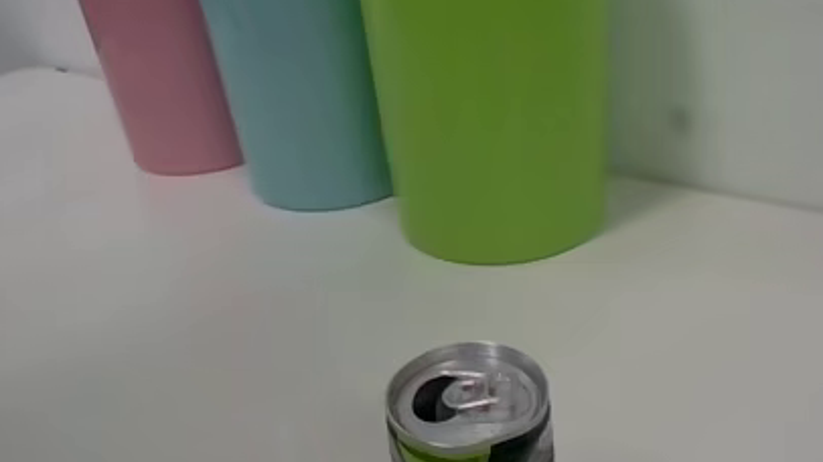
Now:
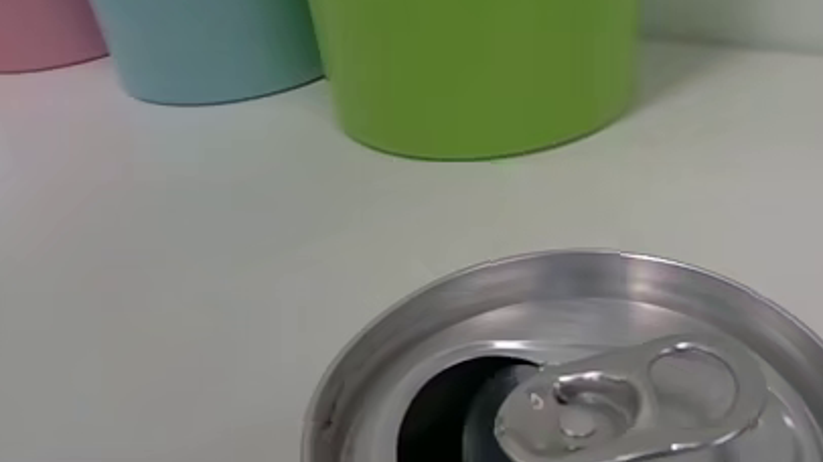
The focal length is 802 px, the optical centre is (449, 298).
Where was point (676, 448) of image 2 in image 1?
[489, 404]
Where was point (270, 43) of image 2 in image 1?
[359, 171]
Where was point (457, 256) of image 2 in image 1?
[468, 328]
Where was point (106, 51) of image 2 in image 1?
[242, 162]
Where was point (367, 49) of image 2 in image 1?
[423, 191]
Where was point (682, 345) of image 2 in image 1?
[501, 375]
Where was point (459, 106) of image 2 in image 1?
[479, 230]
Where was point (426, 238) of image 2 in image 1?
[452, 315]
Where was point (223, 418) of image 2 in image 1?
[329, 413]
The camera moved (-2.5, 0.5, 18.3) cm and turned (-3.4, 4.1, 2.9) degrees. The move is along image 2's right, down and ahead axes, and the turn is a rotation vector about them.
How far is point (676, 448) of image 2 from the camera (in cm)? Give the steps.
Match in image 1: (489, 404)
Lens distortion: small
With the camera's turn undone = (489, 404) rotated by (3.4, -4.1, -2.9) degrees = (436, 355)
Parallax in x = 436 − 676 = -240 px
Pixels from centre = 436 − 449 = -13 px
Depth = (focal length × move right − pixels from centre × move ahead) ÷ parallax = (802 × (-2.5) − (-13) × 18.3) ÷ (-240) = (-2005 − (-237.9)) ÷ (-240) = -1767.1 ÷ (-240) = 7.4 cm
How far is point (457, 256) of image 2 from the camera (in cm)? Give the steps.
Match in image 1: (468, 328)
Lens distortion: small
With the camera's turn undone = (468, 328) rotated by (3.4, -4.1, -2.9) degrees = (411, 281)
Parallax in x = 411 − 457 = -46 px
Pixels from centre = 411 − 449 = -38 px
Depth = (focal length × move right − pixels from centre × move ahead) ÷ parallax = (802 × (-2.5) − (-38) × 18.3) ÷ (-46) = (-2005 − (-695.4)) ÷ (-46) = -1309.6 ÷ (-46) = 28.5 cm
